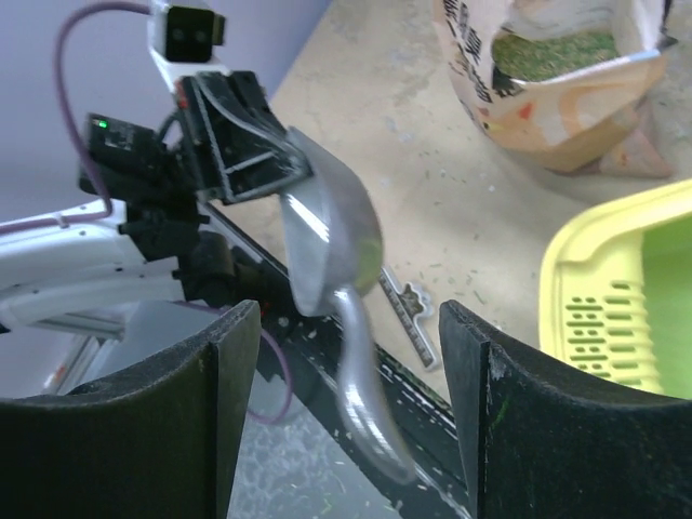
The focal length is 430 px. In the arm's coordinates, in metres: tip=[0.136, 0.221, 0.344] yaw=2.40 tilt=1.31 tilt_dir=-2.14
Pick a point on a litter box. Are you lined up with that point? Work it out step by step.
Litter box: at (616, 270)
Going straight down, the gripper lands at: (536, 384)
Offset right in the image ≈ 0.087 m
Offset up in the image ≈ 0.074 m
Image right, in the arm's axes = (cos(yaw), sin(yaw)) = (cos(2.40), sin(2.40)) = (-0.737, 0.675)
Image up, in the arm's axes = (-sin(yaw), cos(yaw)) = (-0.675, -0.737)
Move = offset right × image right + offset up × image up = 0.087 × (-0.737, 0.675) + 0.074 × (-0.675, -0.737) = (-0.114, 0.004) m
New position = tip + move = (0.136, 0.221) + (-0.114, 0.004) = (0.022, 0.225) m
Length of the move = √((-0.114)² + 0.004²) = 0.114 m
Lined up (within 0.02 m)? 0.114 ≥ 0.02, so no
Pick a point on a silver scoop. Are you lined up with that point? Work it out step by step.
Silver scoop: at (332, 233)
Going straight down, the gripper lands at: (536, 384)
Offset right in the image ≈ -0.041 m
Offset up in the image ≈ 0.058 m
Image right, in the arm's axes = (cos(yaw), sin(yaw)) = (cos(2.40), sin(2.40)) = (-0.737, 0.675)
Image up, in the arm's axes = (-sin(yaw), cos(yaw)) = (-0.675, -0.737)
Move = offset right × image right + offset up × image up = -0.041 × (-0.737, 0.675) + 0.058 × (-0.675, -0.737) = (-0.009, -0.070) m
New position = tip + move = (0.136, 0.221) + (-0.009, -0.070) = (0.127, 0.151) m
Length of the move = √((-0.009)² + (-0.070)²) = 0.071 m
Lined up (within 0.02 m)? 0.071 ≥ 0.02, so no
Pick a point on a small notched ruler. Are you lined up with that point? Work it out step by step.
Small notched ruler: at (409, 300)
Going straight down, the gripper lands at: (536, 384)
Offset right in the image ≈ -0.124 m
Offset up in the image ≈ 0.102 m
Image right, in the arm's axes = (cos(yaw), sin(yaw)) = (cos(2.40), sin(2.40)) = (-0.737, 0.675)
Image up, in the arm's axes = (-sin(yaw), cos(yaw)) = (-0.675, -0.737)
Move = offset right × image right + offset up × image up = -0.124 × (-0.737, 0.675) + 0.102 × (-0.675, -0.737) = (0.023, -0.159) m
New position = tip + move = (0.136, 0.221) + (0.023, -0.159) = (0.159, 0.062) m
Length of the move = √(0.023² + (-0.159)²) = 0.161 m
Lined up (within 0.02 m)? 0.161 ≥ 0.02, so no
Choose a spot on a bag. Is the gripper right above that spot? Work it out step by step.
Bag: at (582, 121)
Going straight down, the gripper lands at: (536, 384)
Offset right in the image ≈ 0.087 m
Offset up in the image ≈ 0.197 m
Image right, in the arm's axes = (cos(yaw), sin(yaw)) = (cos(2.40), sin(2.40)) = (-0.737, 0.675)
Image up, in the arm's axes = (-sin(yaw), cos(yaw)) = (-0.675, -0.737)
Move = offset right × image right + offset up × image up = 0.087 × (-0.737, 0.675) + 0.197 × (-0.675, -0.737) = (-0.197, -0.086) m
New position = tip + move = (0.136, 0.221) + (-0.197, -0.086) = (-0.061, 0.135) m
Length of the move = √((-0.197)² + (-0.086)²) = 0.215 m
Lined up (within 0.02 m)? 0.215 ≥ 0.02, so no
